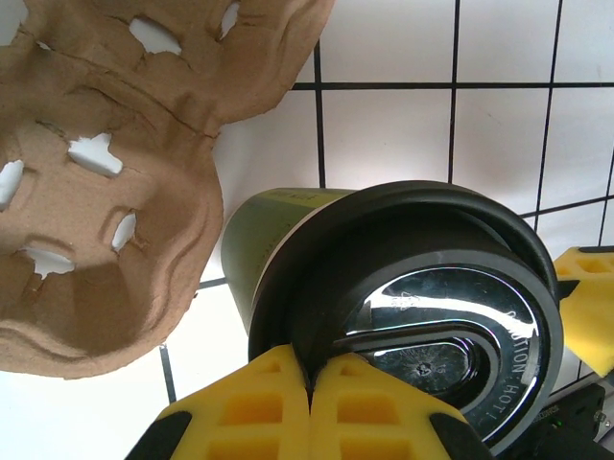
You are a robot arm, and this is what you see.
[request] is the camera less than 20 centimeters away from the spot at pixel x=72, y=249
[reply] Yes
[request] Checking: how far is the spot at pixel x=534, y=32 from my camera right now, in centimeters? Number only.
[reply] 27
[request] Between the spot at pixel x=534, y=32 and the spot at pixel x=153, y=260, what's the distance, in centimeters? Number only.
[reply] 29
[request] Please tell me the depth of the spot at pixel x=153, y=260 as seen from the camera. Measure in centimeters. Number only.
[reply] 16
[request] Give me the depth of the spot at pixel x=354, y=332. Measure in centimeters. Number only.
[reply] 9
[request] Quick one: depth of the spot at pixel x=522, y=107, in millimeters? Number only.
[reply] 278
